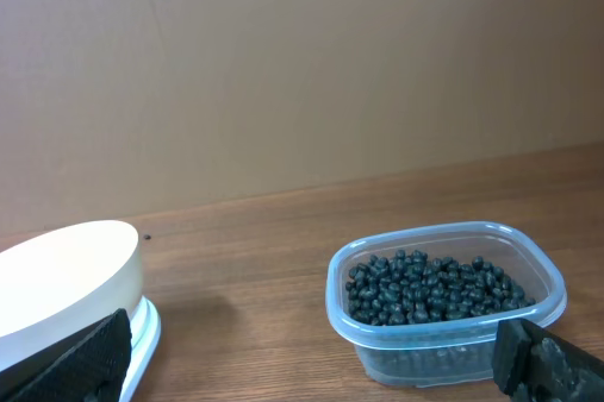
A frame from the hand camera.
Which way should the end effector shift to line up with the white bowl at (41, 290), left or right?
left
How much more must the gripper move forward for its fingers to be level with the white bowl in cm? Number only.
24.0
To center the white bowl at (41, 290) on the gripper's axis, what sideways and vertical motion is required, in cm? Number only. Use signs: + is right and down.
(-28.5, 18.0)
